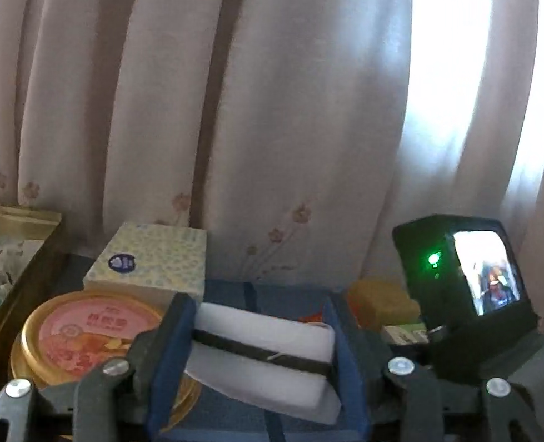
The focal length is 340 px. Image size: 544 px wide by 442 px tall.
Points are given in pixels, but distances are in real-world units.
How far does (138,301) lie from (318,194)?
8.46 inches

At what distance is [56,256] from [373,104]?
349 mm

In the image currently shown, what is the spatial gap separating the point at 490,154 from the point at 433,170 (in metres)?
0.085

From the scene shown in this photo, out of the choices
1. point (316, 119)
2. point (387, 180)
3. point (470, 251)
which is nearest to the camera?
point (470, 251)

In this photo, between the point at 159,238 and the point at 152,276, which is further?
the point at 159,238

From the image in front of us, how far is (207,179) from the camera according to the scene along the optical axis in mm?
341

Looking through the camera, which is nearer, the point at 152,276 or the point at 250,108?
the point at 152,276

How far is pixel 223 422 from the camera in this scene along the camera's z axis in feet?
0.624

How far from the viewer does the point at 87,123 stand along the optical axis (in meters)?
0.292

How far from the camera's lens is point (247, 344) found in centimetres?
9.9

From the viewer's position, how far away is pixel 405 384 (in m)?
0.066

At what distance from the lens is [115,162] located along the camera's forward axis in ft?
1.024

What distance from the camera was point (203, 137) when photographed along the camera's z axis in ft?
1.060

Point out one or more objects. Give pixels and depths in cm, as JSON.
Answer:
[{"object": "lit screen", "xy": [485, 276], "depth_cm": 13.5}, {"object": "white foam sponge", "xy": [268, 359], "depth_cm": 9.6}, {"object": "gold tin tray", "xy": [7, 276], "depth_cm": 20.1}]

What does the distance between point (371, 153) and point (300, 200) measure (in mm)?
90

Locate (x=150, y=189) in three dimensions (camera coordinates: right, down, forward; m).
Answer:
(-0.123, -0.032, 0.330)

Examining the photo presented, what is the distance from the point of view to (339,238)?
1.240 feet

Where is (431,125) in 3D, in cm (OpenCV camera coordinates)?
(18.2, -10.7, 34.6)
